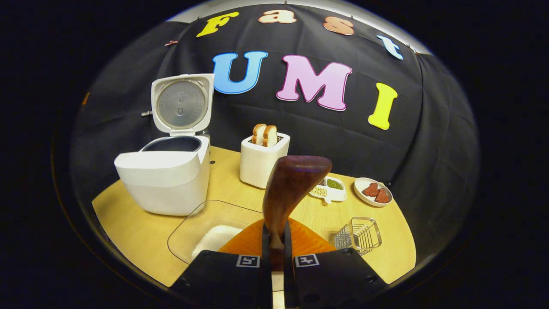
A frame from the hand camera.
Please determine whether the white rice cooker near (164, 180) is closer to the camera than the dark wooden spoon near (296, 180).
no
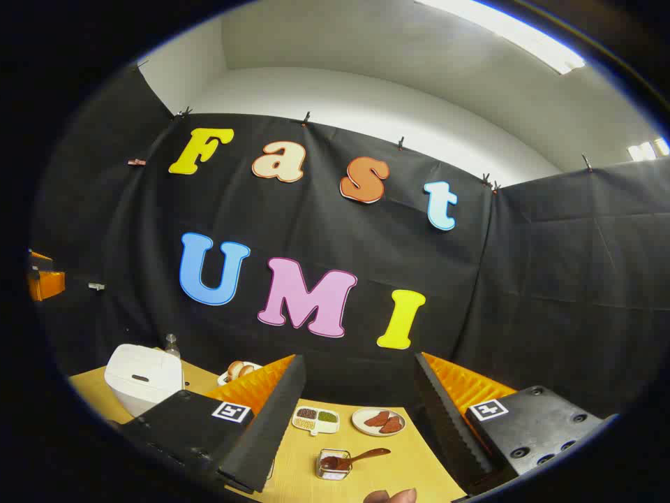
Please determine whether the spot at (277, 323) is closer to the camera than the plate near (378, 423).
no
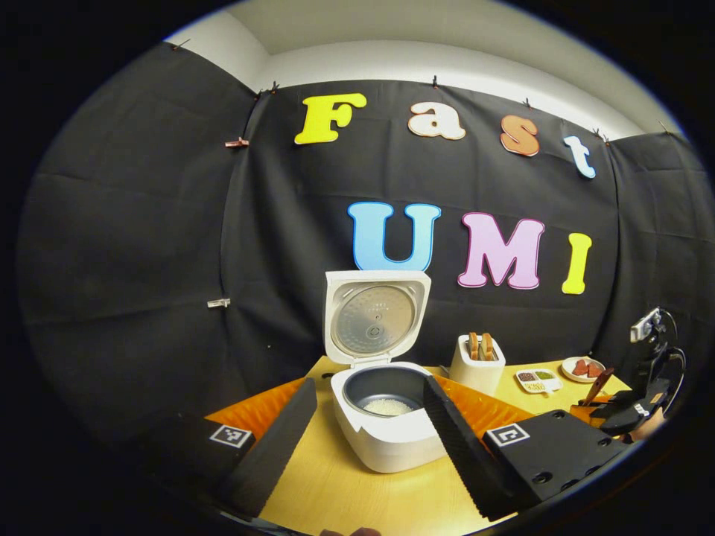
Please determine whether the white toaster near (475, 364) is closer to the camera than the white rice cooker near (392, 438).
no
